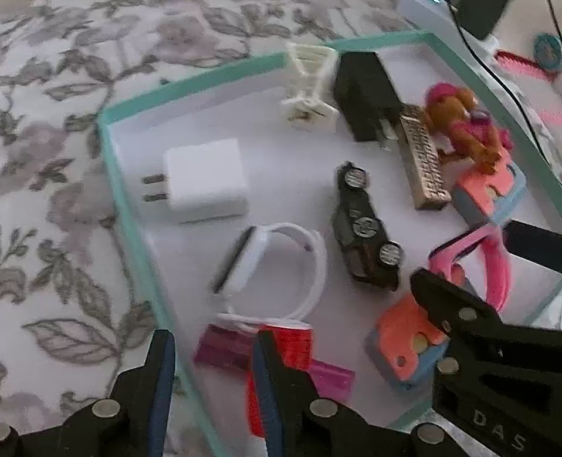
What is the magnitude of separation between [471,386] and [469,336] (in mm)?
27

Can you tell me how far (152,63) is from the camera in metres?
0.25

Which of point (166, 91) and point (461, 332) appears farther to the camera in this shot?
point (166, 91)

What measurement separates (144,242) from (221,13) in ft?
0.73

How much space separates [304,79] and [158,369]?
0.17 metres

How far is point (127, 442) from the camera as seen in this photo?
0.06 metres

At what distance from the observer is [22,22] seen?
0.28 meters

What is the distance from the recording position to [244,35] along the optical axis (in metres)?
0.28

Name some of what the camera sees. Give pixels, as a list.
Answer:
- red bottle (284,345)

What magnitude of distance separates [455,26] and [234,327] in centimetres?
35.2

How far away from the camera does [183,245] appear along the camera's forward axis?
0.19 metres

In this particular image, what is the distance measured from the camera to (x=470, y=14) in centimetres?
27.6

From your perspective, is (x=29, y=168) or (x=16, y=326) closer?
(x=16, y=326)

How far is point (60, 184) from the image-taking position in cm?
20.3

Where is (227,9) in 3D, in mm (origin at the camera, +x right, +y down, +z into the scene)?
(-38, -198, 280)

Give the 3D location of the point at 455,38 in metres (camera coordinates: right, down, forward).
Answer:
(0.189, -0.193, 0.305)

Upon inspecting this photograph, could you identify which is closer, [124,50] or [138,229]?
[138,229]

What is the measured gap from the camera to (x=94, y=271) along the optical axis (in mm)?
183
